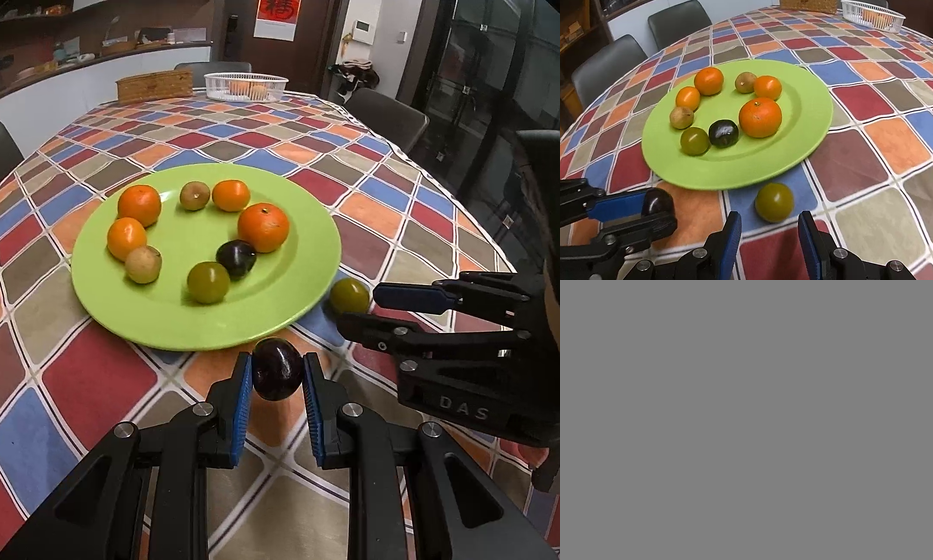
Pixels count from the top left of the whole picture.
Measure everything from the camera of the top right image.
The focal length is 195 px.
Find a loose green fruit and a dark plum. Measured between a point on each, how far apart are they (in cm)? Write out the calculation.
Loose green fruit: at (775, 202), depth: about 12.9 cm
Dark plum: at (657, 200), depth: about 11.2 cm
Offset across the image: about 7.8 cm
Depth offset = 12.9 - 11.2 = 1.7 cm
Distance = sqrt(offset across the image^2 + depth offset^2) = sqrt(7.8^2 + 1.7^2) = 8.0 cm
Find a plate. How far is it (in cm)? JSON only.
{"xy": [808, 123], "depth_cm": 17.9}
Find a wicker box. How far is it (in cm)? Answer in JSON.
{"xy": [808, 1], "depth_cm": 60.3}
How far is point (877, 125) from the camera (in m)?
0.194
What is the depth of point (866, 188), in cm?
15.1
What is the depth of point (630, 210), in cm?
11.5
